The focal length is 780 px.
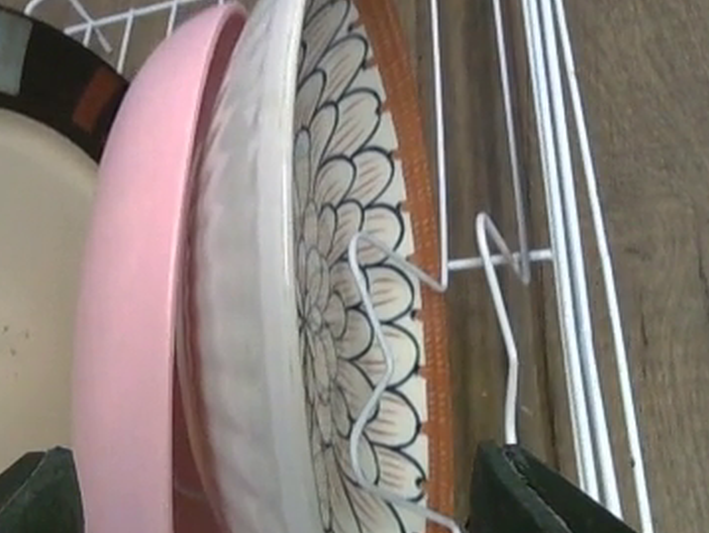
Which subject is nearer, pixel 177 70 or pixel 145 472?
pixel 145 472

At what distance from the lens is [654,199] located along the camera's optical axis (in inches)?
12.71

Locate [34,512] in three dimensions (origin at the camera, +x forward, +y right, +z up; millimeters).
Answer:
(76, -32, -25)

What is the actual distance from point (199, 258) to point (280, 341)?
0.028 meters

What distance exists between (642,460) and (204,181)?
21.0cm

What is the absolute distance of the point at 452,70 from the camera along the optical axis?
1.247 feet

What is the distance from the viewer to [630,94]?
0.345m

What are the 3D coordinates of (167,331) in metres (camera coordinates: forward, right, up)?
(0.132, -0.032, -0.011)

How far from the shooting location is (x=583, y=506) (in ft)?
0.260

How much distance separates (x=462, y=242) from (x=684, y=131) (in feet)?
0.330

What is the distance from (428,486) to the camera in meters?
0.280

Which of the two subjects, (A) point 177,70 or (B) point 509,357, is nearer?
(A) point 177,70

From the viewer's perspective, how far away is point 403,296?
29.0 centimetres

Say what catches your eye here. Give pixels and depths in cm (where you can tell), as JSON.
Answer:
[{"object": "petal-patterned plate", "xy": [343, 327]}, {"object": "pink plate", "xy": [137, 444], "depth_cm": 13.3}]

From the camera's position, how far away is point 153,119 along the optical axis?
0.154 m

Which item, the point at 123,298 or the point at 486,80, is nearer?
the point at 123,298

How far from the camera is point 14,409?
240 millimetres

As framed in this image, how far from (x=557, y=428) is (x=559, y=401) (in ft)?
0.034
